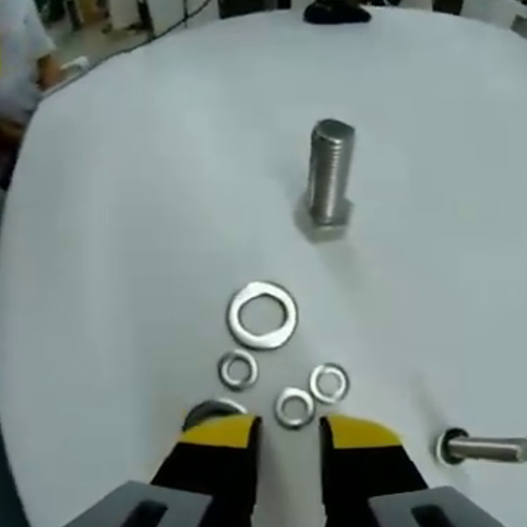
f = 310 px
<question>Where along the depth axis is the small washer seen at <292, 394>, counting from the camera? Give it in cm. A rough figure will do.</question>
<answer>~14 centimetres</answer>
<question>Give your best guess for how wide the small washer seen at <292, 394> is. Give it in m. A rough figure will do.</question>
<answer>~0.02 metres</answer>
